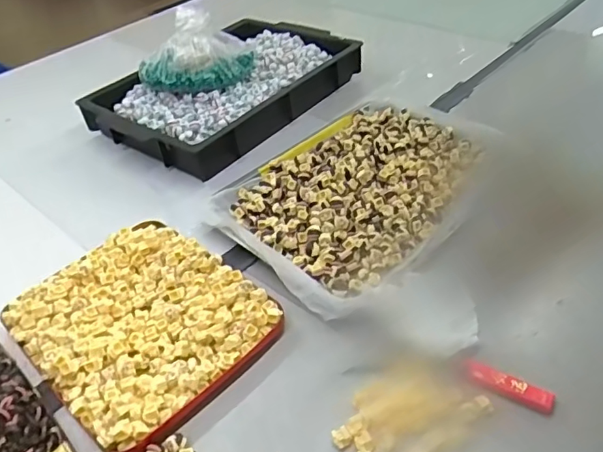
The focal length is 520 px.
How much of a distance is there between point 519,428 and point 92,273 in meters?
0.439

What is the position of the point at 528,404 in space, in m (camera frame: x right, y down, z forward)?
(0.184, 0.145, 0.424)

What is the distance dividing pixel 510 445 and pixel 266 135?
1.735 feet

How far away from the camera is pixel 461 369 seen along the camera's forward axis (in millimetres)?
451

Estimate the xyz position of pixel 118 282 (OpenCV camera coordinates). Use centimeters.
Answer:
(-19.5, 6.1, 55.8)

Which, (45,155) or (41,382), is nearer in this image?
(41,382)

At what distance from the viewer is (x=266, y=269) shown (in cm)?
57.0

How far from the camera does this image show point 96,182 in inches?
30.16

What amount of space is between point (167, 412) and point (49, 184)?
18.58 inches

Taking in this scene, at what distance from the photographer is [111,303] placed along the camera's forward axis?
52.5 centimetres

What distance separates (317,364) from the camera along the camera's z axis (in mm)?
489

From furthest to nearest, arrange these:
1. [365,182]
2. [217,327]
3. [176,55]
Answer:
[176,55], [365,182], [217,327]

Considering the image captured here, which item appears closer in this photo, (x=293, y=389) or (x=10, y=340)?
(x=293, y=389)

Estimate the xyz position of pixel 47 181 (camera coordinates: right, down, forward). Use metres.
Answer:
(-0.378, -0.066, 0.779)

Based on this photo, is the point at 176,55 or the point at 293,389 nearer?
the point at 293,389

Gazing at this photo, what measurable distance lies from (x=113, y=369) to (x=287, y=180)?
299 mm

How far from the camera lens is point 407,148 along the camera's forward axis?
0.708m

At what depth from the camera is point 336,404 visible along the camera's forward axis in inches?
17.65

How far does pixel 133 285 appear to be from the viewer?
0.566 meters

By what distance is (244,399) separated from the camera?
469 millimetres

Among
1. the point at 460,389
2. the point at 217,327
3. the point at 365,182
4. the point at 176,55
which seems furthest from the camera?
the point at 176,55

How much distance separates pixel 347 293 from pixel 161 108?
437 millimetres

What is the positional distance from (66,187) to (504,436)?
0.655 m
